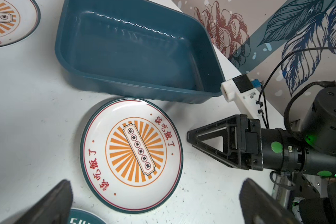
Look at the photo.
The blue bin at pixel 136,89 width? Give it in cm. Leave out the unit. 35.1
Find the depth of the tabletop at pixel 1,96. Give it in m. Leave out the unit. 0.272
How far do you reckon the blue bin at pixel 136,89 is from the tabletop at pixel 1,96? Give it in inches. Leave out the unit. 8.4
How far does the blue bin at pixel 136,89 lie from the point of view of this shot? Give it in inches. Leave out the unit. 13.0
